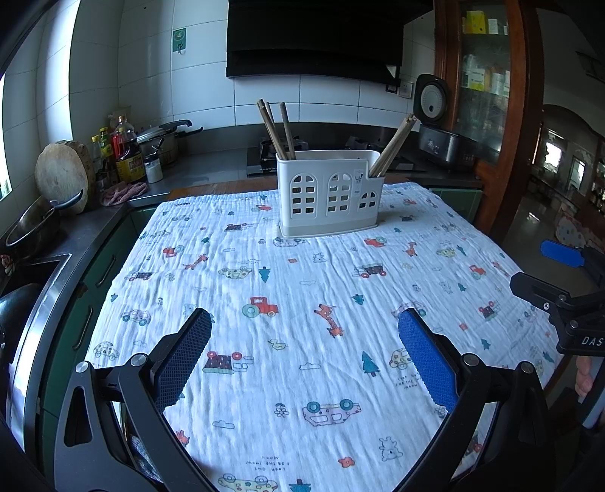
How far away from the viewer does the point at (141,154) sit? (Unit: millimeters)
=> 719 mm.
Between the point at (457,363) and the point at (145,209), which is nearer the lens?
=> The point at (457,363).
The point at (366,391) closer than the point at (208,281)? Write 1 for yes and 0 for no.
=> 1
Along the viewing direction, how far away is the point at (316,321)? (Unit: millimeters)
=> 277 mm.
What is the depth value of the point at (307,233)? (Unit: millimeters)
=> 427 mm.
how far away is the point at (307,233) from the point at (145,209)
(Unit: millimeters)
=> 610 mm.
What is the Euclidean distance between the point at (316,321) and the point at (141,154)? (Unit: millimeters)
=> 927 mm.
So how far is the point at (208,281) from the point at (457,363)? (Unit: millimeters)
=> 331 mm.
